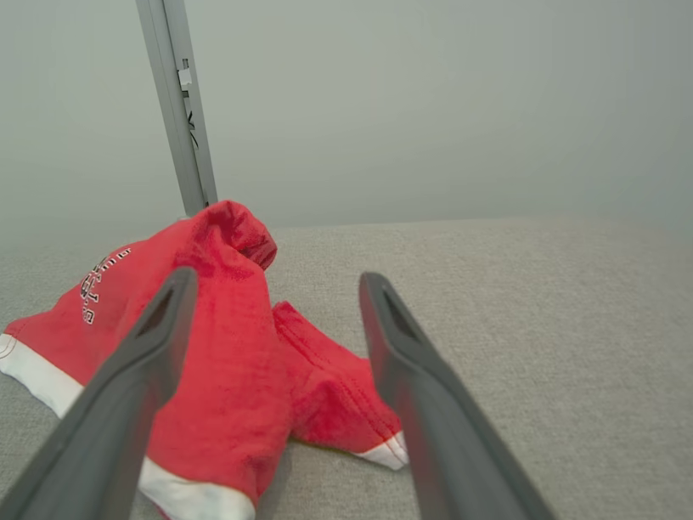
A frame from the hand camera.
| farther object (pixel <18, 306> | pixel <487, 451>) | Pixel <18, 306> |
| pixel <643, 276> depth from viewpoint | 35 centimetres |
| range to pixel <413, 10> | 56 centimetres |
| depth diff pixel <431, 21> - pixel <138, 380> | 50 centimetres |
| distance between pixel <304, 350> and pixel <643, 276> | 28 centimetres |
| pixel <304, 350> range from camera | 22 centimetres |
| spatial distance pixel <487, 451> to pixel <18, 306> | 37 centimetres |
